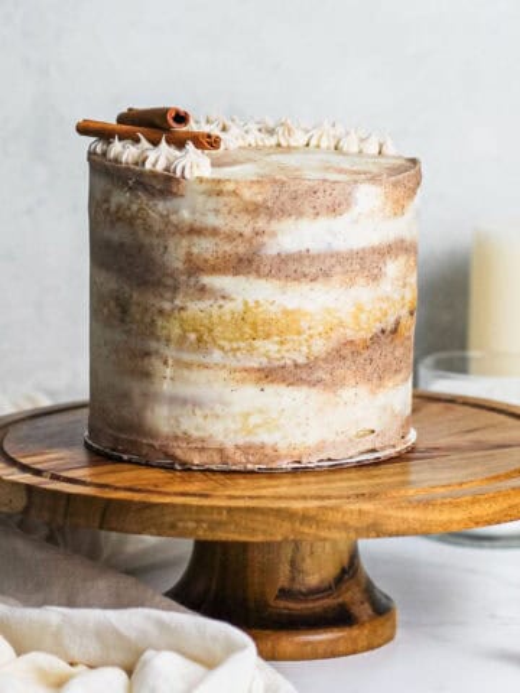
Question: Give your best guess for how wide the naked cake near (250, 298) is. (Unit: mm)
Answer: 164 millimetres wide.

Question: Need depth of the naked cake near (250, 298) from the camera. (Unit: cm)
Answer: It's about 107.8 centimetres away.

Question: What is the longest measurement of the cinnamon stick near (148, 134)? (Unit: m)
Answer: About 0.070 metres, I think.

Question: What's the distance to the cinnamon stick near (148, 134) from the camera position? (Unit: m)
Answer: The cinnamon stick near (148, 134) sits about 1.145 metres away.

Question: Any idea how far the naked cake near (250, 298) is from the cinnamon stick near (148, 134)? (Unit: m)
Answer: 0.117 metres or so.

